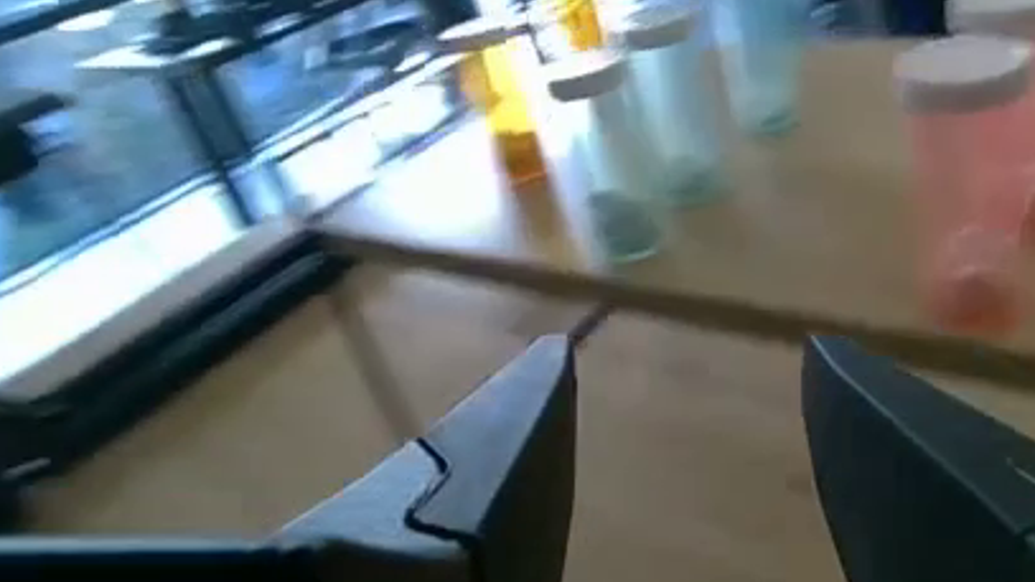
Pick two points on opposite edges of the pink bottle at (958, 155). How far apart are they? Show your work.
Real size ≈ 6.7 cm
Edges: (948, 325), (966, 35)
Apparent size = √((966 − 948)² + (325 − 35)²) = 291 px
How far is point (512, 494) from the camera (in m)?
0.065
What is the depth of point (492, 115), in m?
0.328
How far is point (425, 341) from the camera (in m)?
0.523
